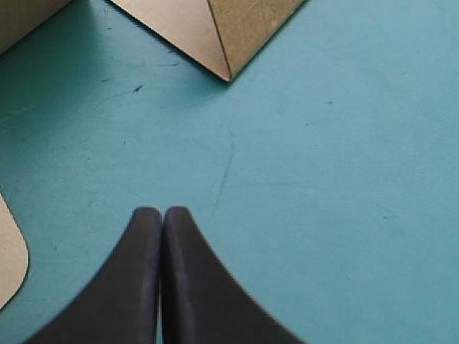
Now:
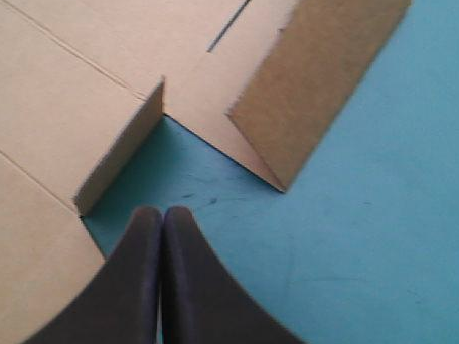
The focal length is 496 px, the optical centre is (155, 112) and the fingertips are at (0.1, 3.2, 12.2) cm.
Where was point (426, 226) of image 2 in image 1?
[396, 132]
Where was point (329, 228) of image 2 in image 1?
[281, 128]
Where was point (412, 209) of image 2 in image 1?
[380, 113]
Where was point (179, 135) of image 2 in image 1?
[105, 12]
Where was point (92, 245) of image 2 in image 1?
out of view
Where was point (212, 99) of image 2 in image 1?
out of view
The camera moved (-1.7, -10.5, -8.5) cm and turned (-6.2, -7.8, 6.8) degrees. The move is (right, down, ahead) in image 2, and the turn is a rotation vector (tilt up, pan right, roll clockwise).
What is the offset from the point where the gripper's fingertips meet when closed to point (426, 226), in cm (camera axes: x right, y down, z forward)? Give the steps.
Same point in image 1: (396, 132)
Lens distortion: small
Corrected for the turn = (396, 132) rotated by (6.2, 7.8, -6.8) degrees = (485, 42)
Disparity in y = 42 − 226 = -184 px
Pixels from centre = 42 − 112 = -70 px
Depth = (focal length × move down − pixels from centre × move ahead) / disparity = (496 × (-10.5) − (-70) × (-8.5)) / (-184) = (-5208 − 595) / (-184) = -5803 / (-184) = 31.5 cm
Right of the camera ≈ 17.0 cm
Down from the camera ≈ 7.2 cm
From the fingertips = (right, down, depth) − fingertips = (17.0, 7.2, 31.5) − (0.1, 3.2, 12.2) = (16.9, 4.0, 19.3) cm
Would closing now pinch that exact spot? no
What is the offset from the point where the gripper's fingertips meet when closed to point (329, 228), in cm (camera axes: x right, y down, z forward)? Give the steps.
Same point in image 1: (281, 128)
Lens distortion: small
Corrected for the turn = (281, 128) rotated by (6.2, 7.8, -6.8) degrees = (354, 54)
Disparity in y = 54 − 228 = -174 px
Pixels from centre = 54 − 112 = -58 px
Depth = (focal length × move down − pixels from centre × move ahead) / disparity = (496 × (-10.5) − (-58) × (-8.5)) / (-174) = (-5208 − 493) / (-174) = -5701 / (-174) = 32.8 cm
Right of the camera = (x − centre x) × depth / focal length = (329 − 155) × 32.8 / 496 = 11.5 cm
Down from the camera = (y − centre y) × depth / focal length = (228 − 112) × 32.8 / 496 = 7.7 cm
From the fingertips = (right, down, depth) − fingertips = (11.5, 7.7, 32.8) − (0.1, 3.2, 12.2) = (11.4, 4.5, 20.6) cm
Would closing now pinch that exact spot? no
